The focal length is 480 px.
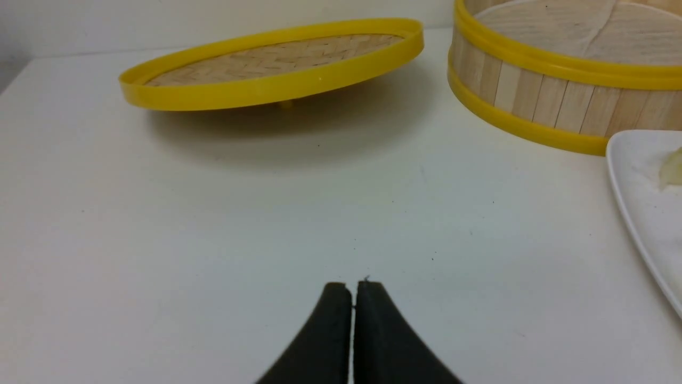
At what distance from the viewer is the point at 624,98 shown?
0.332 metres

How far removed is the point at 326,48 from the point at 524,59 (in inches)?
8.20

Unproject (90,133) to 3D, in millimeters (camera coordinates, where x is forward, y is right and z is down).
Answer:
(418, -218, -56)

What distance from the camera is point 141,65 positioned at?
1.457 feet

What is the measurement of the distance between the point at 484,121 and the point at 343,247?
185 mm

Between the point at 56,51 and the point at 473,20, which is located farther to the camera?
the point at 56,51

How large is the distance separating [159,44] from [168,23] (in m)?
0.028

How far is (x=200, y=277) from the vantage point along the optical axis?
293 mm

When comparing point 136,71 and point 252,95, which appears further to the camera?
point 136,71

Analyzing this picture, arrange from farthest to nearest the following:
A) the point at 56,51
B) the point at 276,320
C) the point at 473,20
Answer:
the point at 56,51
the point at 473,20
the point at 276,320

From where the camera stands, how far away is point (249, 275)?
29.3 cm

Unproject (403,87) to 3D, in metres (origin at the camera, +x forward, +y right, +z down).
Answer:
(0.458, 0.057, -0.105)

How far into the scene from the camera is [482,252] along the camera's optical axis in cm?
30.0

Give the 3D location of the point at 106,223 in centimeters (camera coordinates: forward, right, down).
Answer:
(33.2, -16.2, 1.7)

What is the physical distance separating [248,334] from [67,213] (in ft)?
0.574

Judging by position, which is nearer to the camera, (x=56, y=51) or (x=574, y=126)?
(x=574, y=126)

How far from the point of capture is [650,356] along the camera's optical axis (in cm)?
24.2

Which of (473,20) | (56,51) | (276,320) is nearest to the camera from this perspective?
(276,320)

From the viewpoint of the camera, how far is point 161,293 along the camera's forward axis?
0.935 feet

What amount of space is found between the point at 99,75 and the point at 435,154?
1.177 ft

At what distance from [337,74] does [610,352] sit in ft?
0.733

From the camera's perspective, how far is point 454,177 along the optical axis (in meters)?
0.356

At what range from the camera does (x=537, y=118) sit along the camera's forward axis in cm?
36.8
